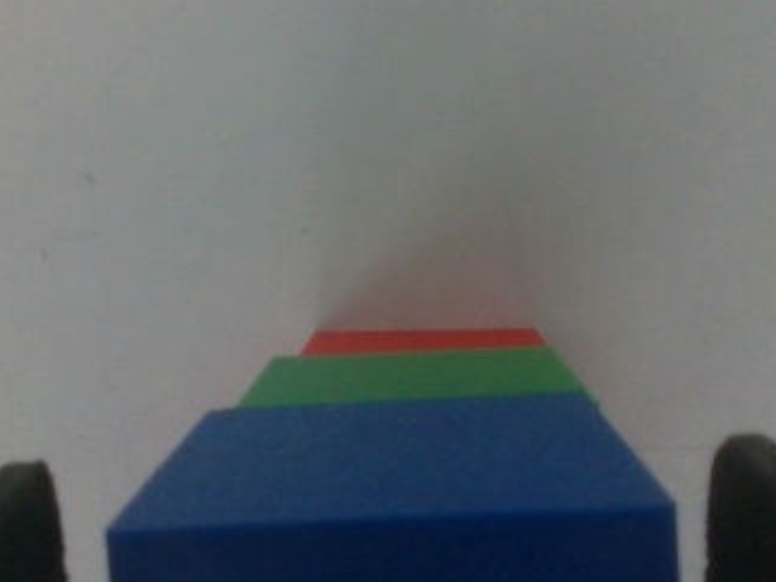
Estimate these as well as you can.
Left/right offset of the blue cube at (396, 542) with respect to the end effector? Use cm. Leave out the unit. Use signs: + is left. 0.1
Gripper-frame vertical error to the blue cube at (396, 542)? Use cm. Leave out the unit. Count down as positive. 0.2
